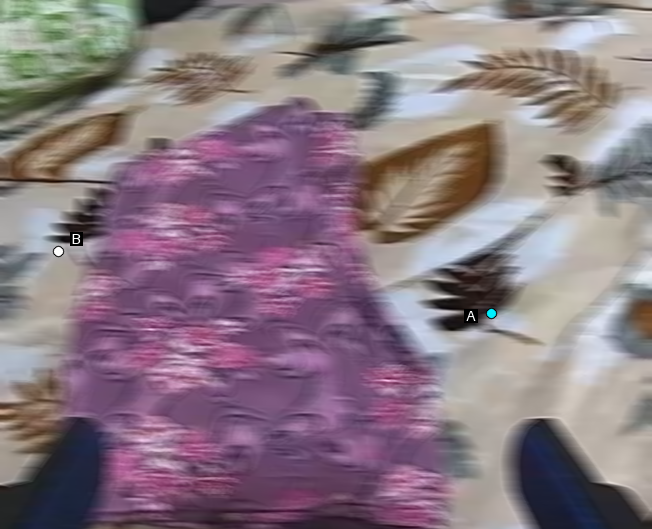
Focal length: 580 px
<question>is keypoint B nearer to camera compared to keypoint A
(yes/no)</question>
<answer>No</answer>
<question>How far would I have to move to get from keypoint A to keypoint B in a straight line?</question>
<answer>It comes to 37.3 centimetres.</answer>
